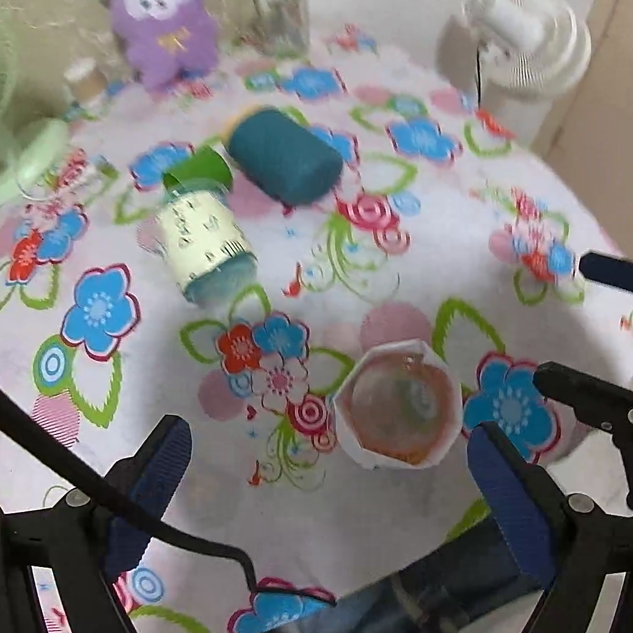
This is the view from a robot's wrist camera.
The width across the translucent white faceted cup at pixel x=398, y=406 works out to 6.6 centimeters.
The camera is separated from the flowered tablecloth at pixel x=384, y=283 by 29.9 centimeters.
Looking through the camera, the translucent white faceted cup at pixel x=398, y=406 is about 19.5 centimeters away.
